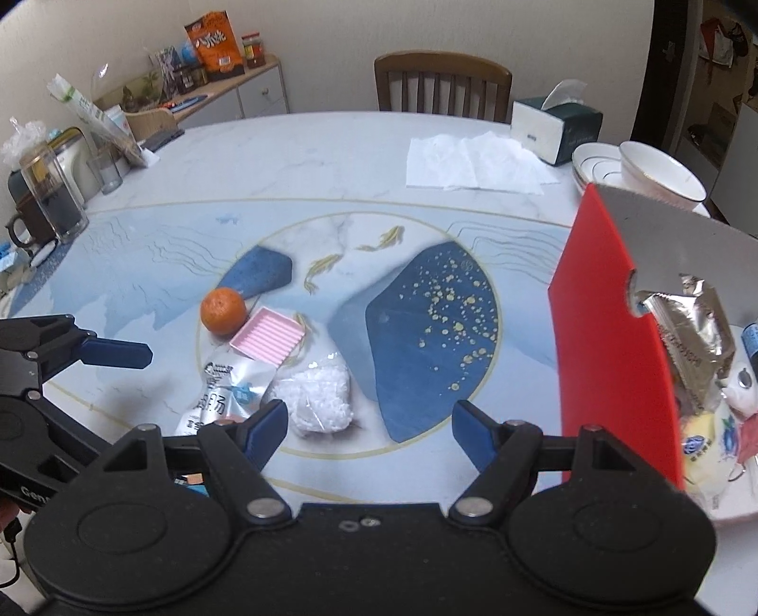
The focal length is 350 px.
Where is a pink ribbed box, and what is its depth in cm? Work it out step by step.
Location: (267, 337)
Edge pixels: (253, 359), (283, 314)
Size in pixels = √((283 - 253)² + (359 - 314)²) = 54 px
Actual size ≈ 4.2 cm
Depth = focal length · actual size / size in pixels = 350 · 4.2 / 54 = 27.2 cm
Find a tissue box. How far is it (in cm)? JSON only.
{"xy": [554, 125], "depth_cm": 36.9}
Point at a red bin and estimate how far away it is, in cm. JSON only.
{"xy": [611, 341], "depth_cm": 15.4}
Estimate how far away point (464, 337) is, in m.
0.255
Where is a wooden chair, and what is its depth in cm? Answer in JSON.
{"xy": [442, 65], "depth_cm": 89.5}
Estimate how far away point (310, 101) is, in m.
1.136
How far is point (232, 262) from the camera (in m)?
0.328
